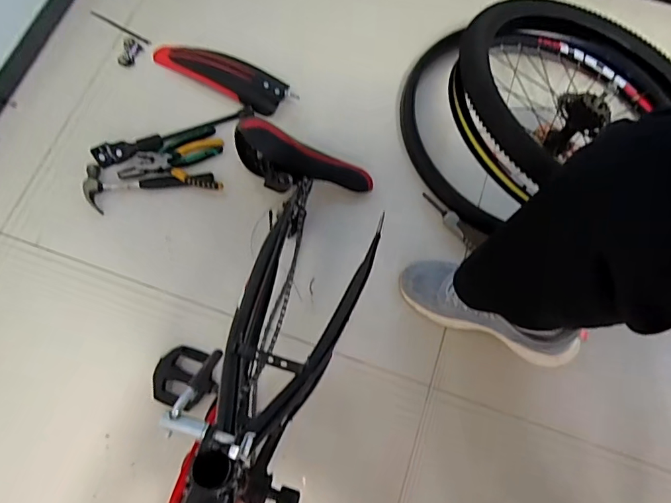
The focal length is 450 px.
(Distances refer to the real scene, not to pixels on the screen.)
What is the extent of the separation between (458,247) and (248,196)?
38.3 centimetres

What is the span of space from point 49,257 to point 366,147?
1.976 feet

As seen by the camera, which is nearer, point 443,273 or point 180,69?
point 443,273

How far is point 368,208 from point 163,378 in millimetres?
447

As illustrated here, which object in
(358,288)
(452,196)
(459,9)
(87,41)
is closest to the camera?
(358,288)

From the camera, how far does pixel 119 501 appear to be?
2.227 ft

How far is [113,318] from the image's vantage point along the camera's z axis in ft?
2.504

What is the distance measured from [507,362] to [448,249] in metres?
0.210

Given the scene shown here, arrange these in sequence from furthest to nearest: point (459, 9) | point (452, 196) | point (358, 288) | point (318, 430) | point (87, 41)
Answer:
point (459, 9)
point (87, 41)
point (452, 196)
point (318, 430)
point (358, 288)

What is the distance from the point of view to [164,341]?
2.478 feet

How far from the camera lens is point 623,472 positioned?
0.700 m

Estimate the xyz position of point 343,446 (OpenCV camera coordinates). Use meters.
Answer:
(0.012, 0.315, 0.723)

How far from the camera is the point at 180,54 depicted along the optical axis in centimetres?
84.5

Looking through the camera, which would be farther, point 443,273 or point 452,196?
point 452,196

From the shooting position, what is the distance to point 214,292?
2.508ft

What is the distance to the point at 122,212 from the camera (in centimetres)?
79.2

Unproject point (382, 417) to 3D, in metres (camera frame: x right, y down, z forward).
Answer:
(0.078, 0.273, 0.735)

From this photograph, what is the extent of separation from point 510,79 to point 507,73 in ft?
0.035

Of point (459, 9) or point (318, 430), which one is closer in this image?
point (318, 430)

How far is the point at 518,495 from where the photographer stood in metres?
0.698

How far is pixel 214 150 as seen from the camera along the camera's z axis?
83.1 cm

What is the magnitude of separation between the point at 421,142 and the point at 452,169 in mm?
81

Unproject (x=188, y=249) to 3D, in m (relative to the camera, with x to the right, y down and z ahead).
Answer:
(-0.258, -0.004, 0.786)
